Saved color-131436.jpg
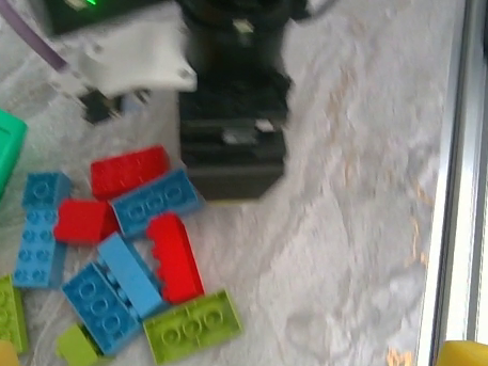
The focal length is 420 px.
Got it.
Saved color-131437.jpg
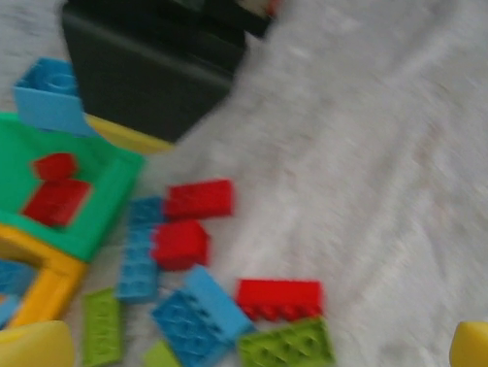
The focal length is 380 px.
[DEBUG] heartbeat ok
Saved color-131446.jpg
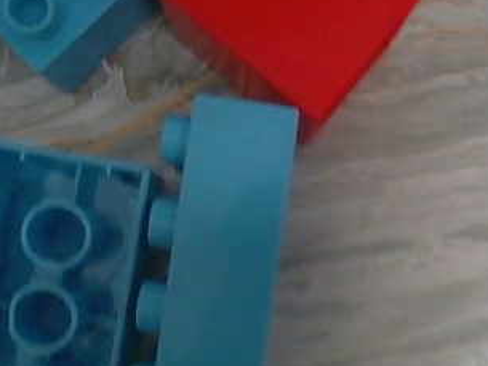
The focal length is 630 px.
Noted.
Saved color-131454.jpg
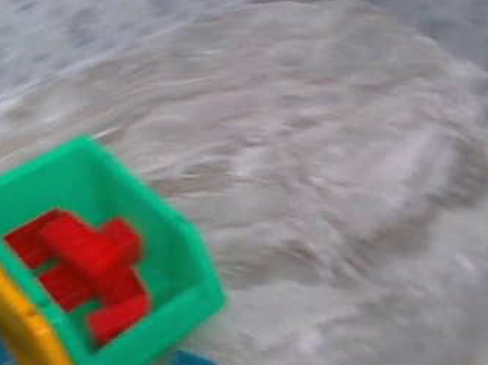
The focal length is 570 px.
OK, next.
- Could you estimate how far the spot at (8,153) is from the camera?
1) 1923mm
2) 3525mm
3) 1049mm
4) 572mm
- 4
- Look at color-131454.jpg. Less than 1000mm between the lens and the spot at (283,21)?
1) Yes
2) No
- 1
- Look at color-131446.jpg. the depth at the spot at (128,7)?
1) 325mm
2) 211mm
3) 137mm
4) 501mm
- 3
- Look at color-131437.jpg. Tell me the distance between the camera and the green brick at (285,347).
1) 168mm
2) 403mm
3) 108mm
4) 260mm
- 4
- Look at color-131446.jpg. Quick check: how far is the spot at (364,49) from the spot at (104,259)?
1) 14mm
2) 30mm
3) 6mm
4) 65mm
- 4
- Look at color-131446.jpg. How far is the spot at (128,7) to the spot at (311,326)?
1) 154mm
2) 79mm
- 2
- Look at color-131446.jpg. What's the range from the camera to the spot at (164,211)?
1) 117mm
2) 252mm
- 1
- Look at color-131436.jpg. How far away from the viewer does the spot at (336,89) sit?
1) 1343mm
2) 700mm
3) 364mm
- 3
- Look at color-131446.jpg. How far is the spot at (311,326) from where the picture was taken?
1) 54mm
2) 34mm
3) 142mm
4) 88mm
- 3
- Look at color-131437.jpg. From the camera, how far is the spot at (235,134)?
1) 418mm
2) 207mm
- 1
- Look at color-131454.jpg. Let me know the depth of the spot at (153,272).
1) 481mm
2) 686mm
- 1
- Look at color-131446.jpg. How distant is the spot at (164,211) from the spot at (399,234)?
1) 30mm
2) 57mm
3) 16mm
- 2
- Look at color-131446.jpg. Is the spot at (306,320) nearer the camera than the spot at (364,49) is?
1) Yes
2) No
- 2
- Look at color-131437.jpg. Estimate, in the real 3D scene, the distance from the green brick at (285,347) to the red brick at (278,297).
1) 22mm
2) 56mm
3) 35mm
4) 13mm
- 3
